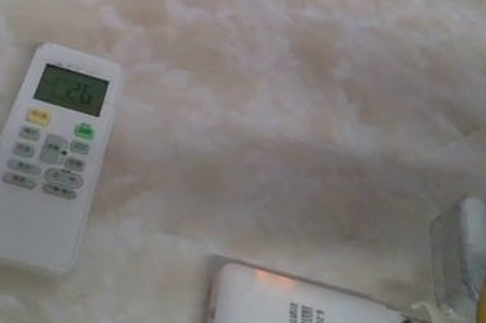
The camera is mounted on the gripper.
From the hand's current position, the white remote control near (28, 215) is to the left.
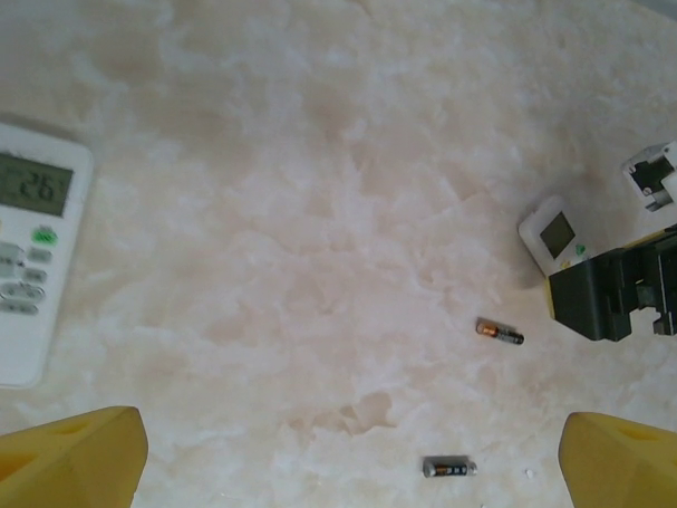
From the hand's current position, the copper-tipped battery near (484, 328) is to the right.
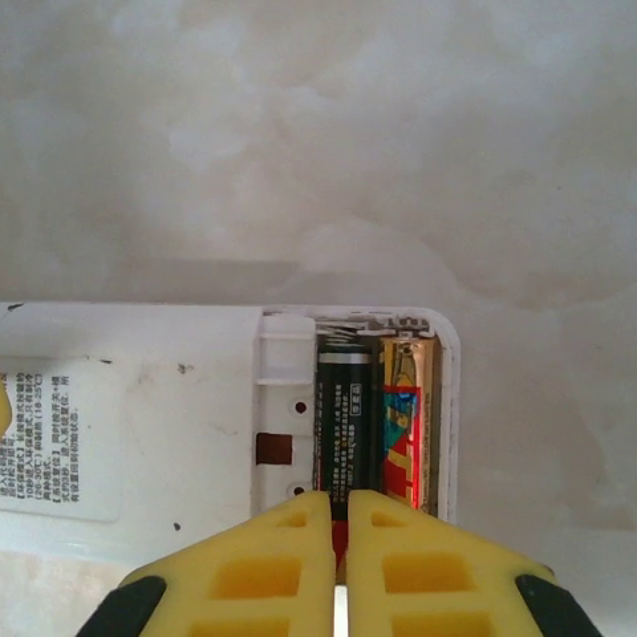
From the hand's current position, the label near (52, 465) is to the left.
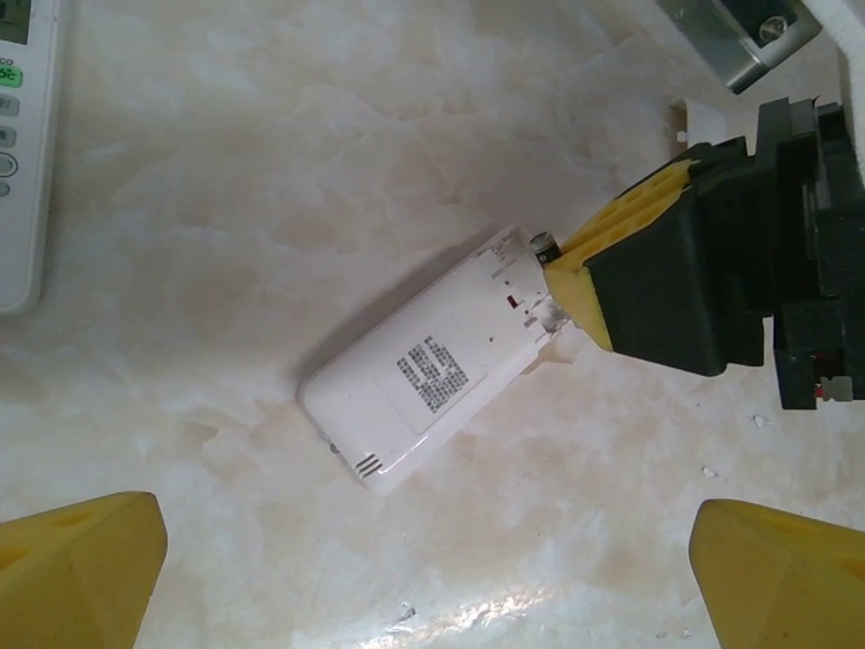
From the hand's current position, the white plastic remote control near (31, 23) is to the left.
